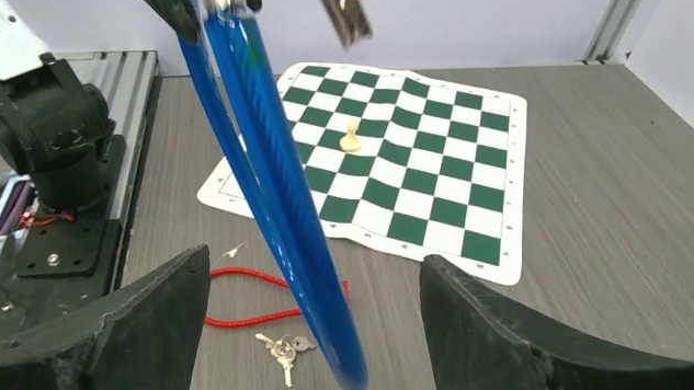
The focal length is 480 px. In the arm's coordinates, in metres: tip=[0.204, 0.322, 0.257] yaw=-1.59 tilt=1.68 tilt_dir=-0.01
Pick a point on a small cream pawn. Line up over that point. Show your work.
Small cream pawn: at (350, 144)
Spot straight below the gripper: (309, 259)
Error right in the picture ≈ 0.050 m
Error up in the picture ≈ 0.363 m
Picture right, in the arm's axes = (cos(yaw), sin(yaw)) = (cos(-1.59), sin(-1.59)) = (-0.019, -1.000)
Picture up, in the arm's axes = (-sin(yaw), cos(yaw)) = (1.000, -0.019)
Move = error right · picture right + error up · picture up = 0.050 · (-0.019, -1.000) + 0.363 · (1.000, -0.019) = (0.362, -0.057) m
New position = tip + move = (0.204, 0.322) + (0.362, -0.057) = (0.566, 0.265) m
Length of the move = √(0.362² + (-0.057)²) = 0.366 m
Already lined up (within 0.02 m)? 0.366 ≥ 0.02, so no
